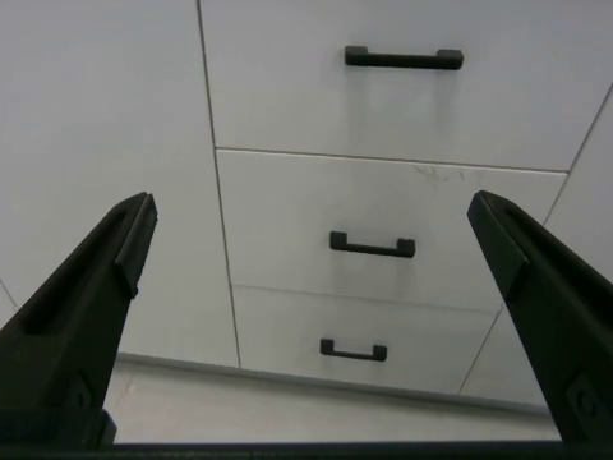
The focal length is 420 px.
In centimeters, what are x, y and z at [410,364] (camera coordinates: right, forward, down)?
(16.8, 68.2, 21.8)

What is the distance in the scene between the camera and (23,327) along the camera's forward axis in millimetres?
79

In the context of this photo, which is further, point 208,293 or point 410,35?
point 208,293

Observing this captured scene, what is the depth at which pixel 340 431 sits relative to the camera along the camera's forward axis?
0.755m

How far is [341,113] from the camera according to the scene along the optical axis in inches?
17.04

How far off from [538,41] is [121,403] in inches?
33.05

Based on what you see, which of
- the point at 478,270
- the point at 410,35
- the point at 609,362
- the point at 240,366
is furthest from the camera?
the point at 240,366

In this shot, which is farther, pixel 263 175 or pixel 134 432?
pixel 134 432

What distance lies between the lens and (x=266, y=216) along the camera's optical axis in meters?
0.519

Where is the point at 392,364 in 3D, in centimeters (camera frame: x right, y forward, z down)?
(14.0, 68.6, 21.9)

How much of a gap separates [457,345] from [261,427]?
0.379 meters

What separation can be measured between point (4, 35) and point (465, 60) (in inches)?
17.95

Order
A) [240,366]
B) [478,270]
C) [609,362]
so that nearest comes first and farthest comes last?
[609,362]
[478,270]
[240,366]

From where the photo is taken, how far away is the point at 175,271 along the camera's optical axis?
0.594m

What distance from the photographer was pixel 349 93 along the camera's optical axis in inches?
16.56

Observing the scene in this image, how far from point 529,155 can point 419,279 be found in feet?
0.659

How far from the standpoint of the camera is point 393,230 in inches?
20.39

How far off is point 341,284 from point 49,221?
41.3 cm

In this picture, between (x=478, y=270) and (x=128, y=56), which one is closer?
(x=128, y=56)

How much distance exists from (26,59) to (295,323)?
0.476m

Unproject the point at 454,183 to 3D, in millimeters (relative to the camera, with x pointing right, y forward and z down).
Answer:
(163, 472, -51)

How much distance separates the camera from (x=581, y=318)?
85 mm

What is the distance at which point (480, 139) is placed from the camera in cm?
44.1
